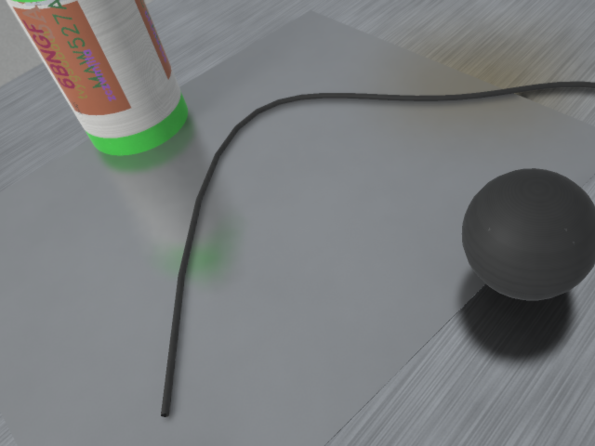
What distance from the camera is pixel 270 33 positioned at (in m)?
0.441

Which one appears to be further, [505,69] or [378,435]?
[505,69]

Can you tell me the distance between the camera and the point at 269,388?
238mm

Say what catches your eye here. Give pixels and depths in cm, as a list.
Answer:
- ball (532, 234): 20.5 cm
- bottle (108, 69): 32.2 cm

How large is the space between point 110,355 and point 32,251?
0.320 ft

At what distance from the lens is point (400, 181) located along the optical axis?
12.04 inches

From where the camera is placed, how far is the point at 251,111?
0.376 meters

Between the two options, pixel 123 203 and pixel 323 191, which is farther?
pixel 123 203

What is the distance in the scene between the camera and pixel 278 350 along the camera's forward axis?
0.250 meters

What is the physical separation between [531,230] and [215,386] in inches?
5.86

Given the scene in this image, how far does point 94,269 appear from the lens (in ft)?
0.999

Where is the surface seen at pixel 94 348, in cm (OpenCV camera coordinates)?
(-9.8, 6.1, 27.0)

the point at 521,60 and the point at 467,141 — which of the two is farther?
the point at 521,60

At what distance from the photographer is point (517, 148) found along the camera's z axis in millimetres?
306

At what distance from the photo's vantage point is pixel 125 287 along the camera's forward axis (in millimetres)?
292

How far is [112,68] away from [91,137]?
2.45 inches

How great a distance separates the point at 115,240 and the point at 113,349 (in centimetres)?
7.3

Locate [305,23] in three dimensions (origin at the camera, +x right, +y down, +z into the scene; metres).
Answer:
(0.007, -0.161, 0.442)
